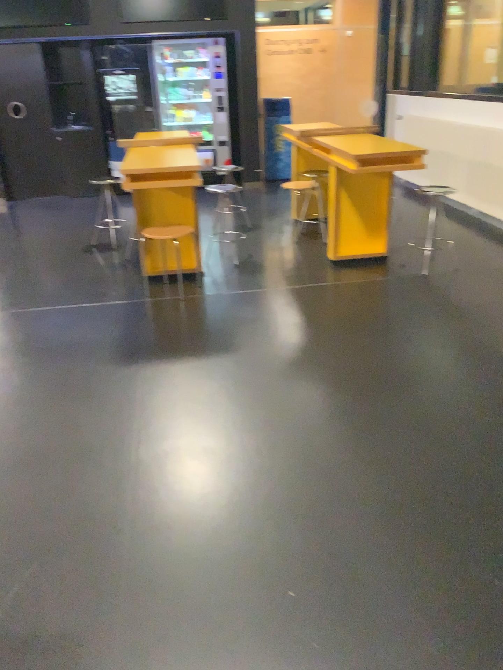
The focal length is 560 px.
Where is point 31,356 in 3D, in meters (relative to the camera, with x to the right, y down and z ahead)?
(-1.25, 0.16, 3.17)

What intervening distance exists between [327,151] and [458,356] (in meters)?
1.92

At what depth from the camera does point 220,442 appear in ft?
7.75

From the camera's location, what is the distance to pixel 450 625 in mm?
1536

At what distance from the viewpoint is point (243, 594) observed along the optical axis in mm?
1659

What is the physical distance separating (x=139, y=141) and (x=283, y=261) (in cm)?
145

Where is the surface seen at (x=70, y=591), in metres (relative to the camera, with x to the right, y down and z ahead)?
(-0.55, 0.80, 1.69)

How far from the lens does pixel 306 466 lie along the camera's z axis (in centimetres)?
219

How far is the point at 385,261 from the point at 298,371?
1.90m

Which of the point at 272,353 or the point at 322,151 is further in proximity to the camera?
the point at 322,151

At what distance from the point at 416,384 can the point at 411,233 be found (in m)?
2.23

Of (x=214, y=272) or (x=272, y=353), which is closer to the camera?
(x=272, y=353)

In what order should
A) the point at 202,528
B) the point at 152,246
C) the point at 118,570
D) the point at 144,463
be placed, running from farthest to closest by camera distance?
the point at 152,246 → the point at 144,463 → the point at 202,528 → the point at 118,570

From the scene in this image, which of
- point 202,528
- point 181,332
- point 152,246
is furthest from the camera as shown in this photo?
point 152,246

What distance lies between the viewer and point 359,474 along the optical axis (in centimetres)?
213

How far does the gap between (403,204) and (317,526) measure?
3.55 m

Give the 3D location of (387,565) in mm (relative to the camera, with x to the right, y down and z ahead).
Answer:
(427, 739, 1732)

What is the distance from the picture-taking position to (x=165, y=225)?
13.6ft

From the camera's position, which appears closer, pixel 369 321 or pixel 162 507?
pixel 162 507

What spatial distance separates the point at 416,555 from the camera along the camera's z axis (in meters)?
1.76

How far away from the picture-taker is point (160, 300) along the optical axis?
3.87 m

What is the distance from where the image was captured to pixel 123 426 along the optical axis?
8.18 ft

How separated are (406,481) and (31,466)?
1477 millimetres
